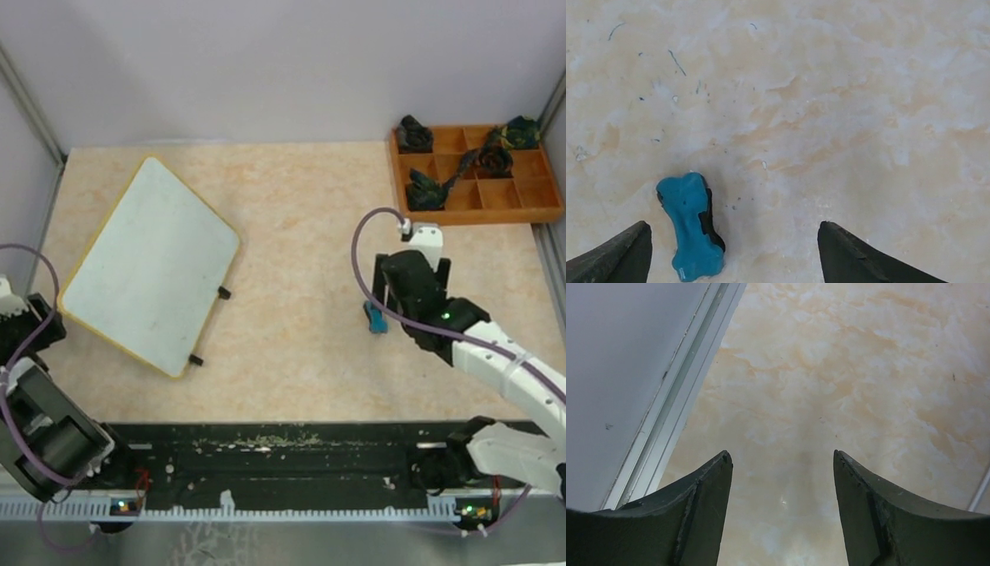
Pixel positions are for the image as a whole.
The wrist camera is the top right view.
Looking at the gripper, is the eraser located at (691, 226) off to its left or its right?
Compared with the jaws, the eraser located at (691, 226) is off to the left.
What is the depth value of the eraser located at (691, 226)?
In camera coordinates, the eraser located at (691, 226) has a depth of 0.243 metres.
